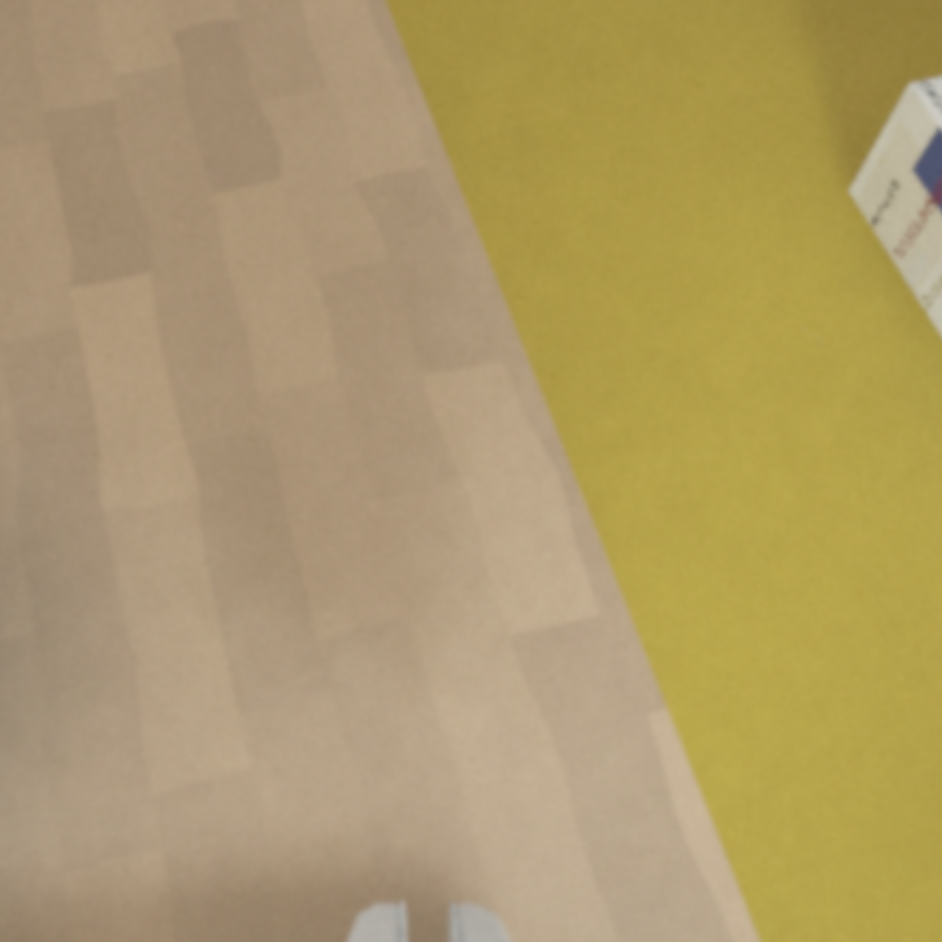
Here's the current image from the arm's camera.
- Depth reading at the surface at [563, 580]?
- Approx. 0.163 m.
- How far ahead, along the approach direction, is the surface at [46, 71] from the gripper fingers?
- Approx. 0.164 m.
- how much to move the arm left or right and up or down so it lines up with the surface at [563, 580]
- Right: 0.025 m, then up: 0.014 m.
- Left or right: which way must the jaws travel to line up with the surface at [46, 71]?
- Left.
